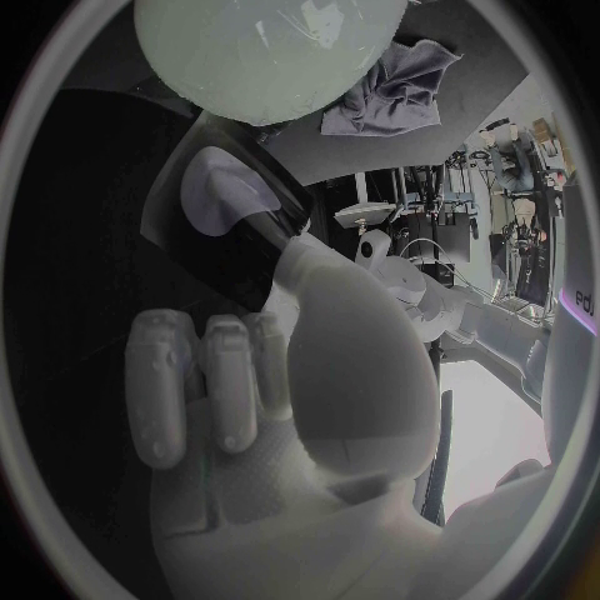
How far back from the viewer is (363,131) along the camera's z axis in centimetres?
28.9

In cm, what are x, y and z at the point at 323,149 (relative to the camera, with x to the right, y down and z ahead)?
(7.7, -33.4, 39.2)

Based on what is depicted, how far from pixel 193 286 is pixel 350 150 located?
64.6 centimetres

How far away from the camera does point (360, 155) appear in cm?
42.4

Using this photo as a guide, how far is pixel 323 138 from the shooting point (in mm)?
344

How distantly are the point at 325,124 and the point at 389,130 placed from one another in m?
0.159

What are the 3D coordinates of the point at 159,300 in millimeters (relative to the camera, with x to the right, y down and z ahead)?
(-435, 1, 435)

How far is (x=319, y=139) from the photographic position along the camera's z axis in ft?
1.144

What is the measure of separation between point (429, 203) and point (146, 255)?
42.28 inches

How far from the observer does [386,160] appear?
43.9cm

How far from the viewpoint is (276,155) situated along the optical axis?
0.403 metres

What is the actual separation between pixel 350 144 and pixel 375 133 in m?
0.094

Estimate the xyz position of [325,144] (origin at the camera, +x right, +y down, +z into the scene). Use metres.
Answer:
(0.081, -0.332, 0.371)

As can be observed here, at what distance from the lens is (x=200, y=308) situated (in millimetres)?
599

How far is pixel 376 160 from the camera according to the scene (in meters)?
0.446

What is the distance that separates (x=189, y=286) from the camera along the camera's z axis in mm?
547
